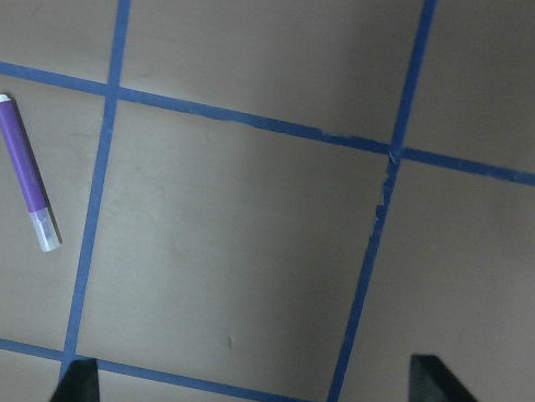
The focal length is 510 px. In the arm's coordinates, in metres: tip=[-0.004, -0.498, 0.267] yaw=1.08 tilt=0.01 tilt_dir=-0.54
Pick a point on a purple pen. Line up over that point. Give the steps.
Purple pen: at (25, 174)
Spot straight below the gripper: (228, 212)
Gap right in the image: about -0.168 m
Gap up in the image: about 0.037 m
Image right, in the arm's axes = (cos(yaw), sin(yaw)) = (cos(1.08), sin(1.08)) = (0.471, 0.882)
Image up, in the arm's axes = (-sin(yaw), cos(yaw)) = (-0.882, 0.471)
Move = gap right * image right + gap up * image up = -0.168 * (0.471, 0.882) + 0.037 * (-0.882, 0.471) = (-0.112, -0.131) m
Target = tip + move = (-0.004, -0.498) + (-0.112, -0.131) = (-0.116, -0.629) m
Distance to move = sqrt((-0.112)^2 + (-0.131)^2) = 0.172 m
Lined up already (within 0.02 m)? 0.172 >= 0.02, so no
